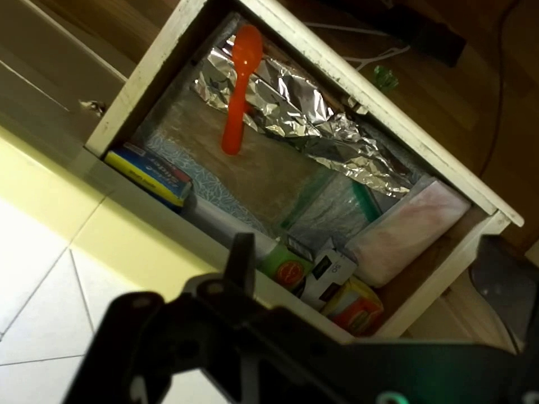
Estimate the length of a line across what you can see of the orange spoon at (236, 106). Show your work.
Physical size ≈ 15.2 cm
Endpoints: (227, 153), (252, 26)
Apparent size = √((252 − 227)² + (153 − 26)²) = 129 px
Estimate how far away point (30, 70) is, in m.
0.491
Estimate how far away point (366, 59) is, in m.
1.119
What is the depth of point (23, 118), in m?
0.358
